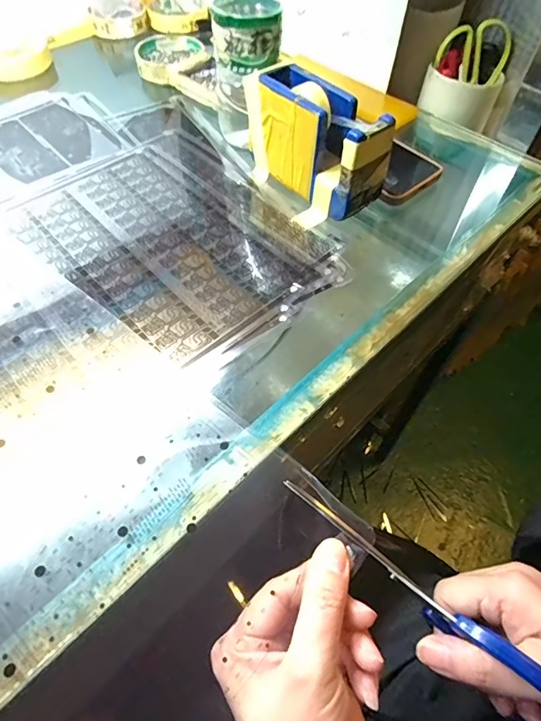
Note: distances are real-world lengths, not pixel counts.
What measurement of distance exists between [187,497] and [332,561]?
3.47 inches

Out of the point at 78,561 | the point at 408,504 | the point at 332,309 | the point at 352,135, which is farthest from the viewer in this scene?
the point at 408,504

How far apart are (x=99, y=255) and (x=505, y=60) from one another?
498 mm

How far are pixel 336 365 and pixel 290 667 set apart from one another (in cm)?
18.0

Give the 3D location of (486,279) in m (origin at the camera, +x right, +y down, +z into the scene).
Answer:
(0.218, -0.082, 0.438)

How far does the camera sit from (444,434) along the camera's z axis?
1.14 meters

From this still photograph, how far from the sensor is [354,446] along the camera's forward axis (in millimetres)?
1089

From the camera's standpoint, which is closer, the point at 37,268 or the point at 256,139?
the point at 37,268

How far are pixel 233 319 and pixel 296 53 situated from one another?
457 mm

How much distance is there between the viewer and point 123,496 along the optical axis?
0.25m

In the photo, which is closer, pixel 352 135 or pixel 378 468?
pixel 352 135

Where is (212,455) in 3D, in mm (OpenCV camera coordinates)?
(-35, 57, 262)

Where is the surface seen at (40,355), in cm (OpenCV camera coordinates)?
(-15.9, -0.3, 30.0)

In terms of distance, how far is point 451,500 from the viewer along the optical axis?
105.6 centimetres

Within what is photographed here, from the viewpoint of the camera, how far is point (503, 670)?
0.20 metres

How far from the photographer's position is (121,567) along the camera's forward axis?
0.760 ft

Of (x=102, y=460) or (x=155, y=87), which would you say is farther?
(x=155, y=87)

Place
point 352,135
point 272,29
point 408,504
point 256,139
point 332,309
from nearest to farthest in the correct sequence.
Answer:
point 352,135 → point 272,29 → point 256,139 → point 332,309 → point 408,504

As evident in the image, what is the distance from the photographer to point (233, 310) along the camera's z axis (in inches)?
12.83

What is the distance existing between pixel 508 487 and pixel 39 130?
3.867ft

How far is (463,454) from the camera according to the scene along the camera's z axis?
3.668 feet

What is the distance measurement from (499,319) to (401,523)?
2.041ft

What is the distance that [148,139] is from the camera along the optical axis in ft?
1.51
